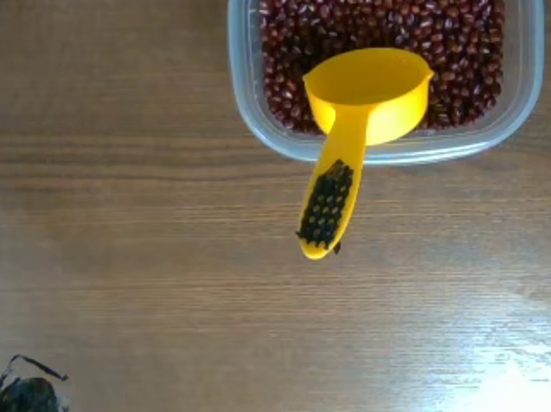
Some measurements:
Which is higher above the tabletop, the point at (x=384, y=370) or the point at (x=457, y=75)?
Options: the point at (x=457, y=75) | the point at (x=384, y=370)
the point at (x=457, y=75)
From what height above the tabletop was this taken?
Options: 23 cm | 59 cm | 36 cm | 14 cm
36 cm
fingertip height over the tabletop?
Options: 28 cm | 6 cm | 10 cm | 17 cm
28 cm
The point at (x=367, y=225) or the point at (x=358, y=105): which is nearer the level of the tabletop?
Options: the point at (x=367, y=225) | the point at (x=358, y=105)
the point at (x=367, y=225)
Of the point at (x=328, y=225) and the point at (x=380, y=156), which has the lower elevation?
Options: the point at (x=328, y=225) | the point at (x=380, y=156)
the point at (x=380, y=156)
